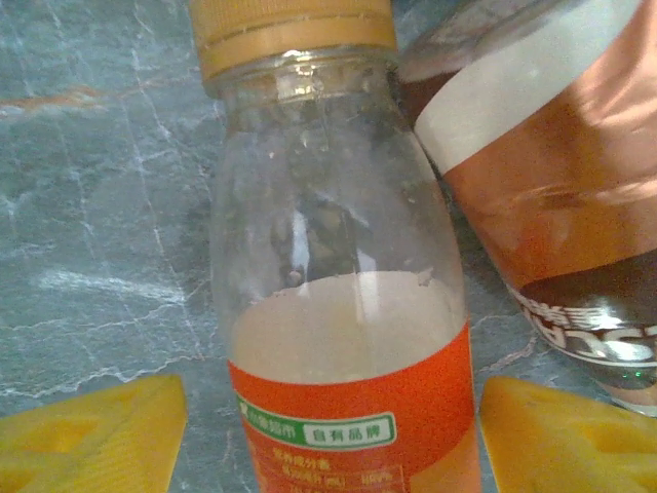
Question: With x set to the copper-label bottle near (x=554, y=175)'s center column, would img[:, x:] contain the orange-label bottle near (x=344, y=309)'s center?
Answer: no

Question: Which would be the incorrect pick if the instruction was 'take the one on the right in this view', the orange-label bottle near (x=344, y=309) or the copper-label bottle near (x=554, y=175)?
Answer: the orange-label bottle

